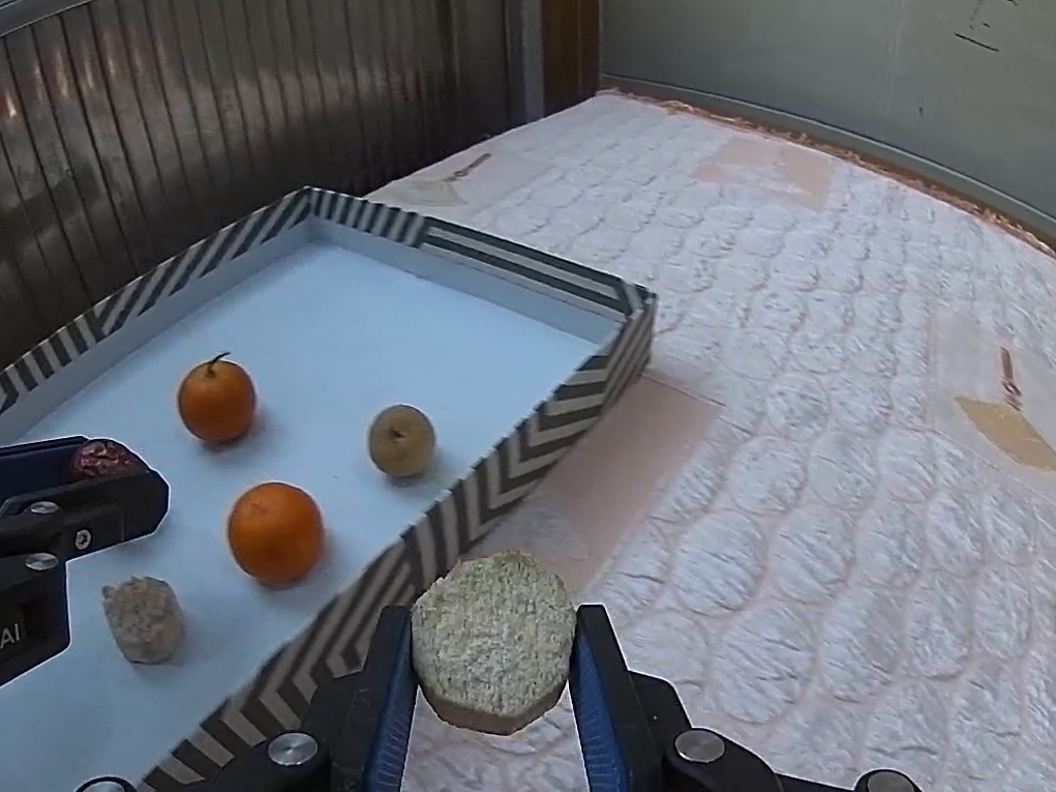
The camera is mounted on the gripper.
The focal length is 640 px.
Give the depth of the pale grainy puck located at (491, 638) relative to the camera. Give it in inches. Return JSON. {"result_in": 4.3}
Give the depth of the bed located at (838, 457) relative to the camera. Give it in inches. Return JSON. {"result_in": 8.9}
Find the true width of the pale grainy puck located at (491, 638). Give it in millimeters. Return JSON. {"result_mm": 28}
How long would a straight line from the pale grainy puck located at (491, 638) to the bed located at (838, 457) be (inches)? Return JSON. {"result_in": 7.4}
